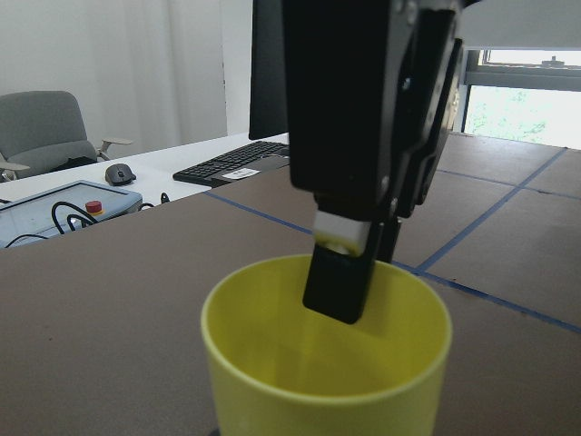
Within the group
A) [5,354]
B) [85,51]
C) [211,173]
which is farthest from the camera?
[85,51]

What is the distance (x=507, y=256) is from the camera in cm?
51.1

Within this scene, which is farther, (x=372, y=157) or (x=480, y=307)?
(x=480, y=307)

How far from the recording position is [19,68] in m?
1.997

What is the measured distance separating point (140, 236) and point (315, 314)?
17.56 inches

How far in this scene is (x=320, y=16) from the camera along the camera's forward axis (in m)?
0.113

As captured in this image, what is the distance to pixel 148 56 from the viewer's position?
227.6 cm

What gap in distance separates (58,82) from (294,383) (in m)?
2.425

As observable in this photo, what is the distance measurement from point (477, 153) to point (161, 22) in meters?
1.835

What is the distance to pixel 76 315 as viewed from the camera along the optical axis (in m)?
0.401

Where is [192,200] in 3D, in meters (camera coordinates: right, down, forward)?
(-0.159, -0.032, 0.682)

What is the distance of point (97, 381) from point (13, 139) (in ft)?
5.814

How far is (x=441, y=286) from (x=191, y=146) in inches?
43.73

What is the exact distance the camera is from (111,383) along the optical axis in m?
0.323

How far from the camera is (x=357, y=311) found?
0.503 ft

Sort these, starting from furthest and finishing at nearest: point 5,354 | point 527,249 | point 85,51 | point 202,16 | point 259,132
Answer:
1. point 85,51
2. point 202,16
3. point 259,132
4. point 527,249
5. point 5,354

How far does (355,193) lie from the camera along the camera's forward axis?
0.137 meters

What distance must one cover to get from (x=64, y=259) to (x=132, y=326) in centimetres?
17.6

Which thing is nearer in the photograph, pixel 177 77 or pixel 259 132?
pixel 259 132

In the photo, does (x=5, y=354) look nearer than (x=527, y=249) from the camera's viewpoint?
Yes

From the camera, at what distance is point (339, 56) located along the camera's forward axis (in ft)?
0.386

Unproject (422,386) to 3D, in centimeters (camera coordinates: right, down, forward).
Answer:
(3.4, 4.3, 10.8)

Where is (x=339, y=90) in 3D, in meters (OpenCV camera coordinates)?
(0.014, -0.038, 0.122)
